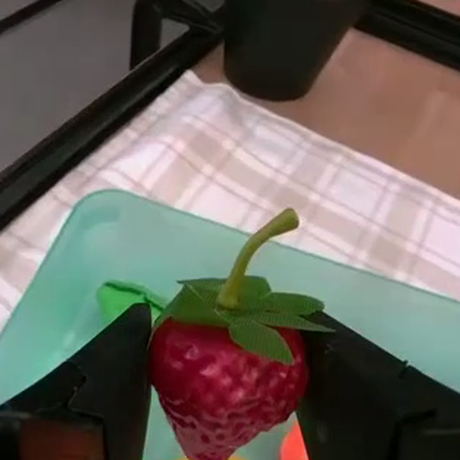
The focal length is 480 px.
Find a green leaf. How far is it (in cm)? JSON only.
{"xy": [254, 335], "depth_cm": 8.6}
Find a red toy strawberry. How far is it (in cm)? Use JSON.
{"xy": [228, 372], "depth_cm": 8.3}
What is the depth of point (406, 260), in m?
0.314
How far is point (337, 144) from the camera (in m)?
0.376
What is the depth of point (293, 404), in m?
0.087
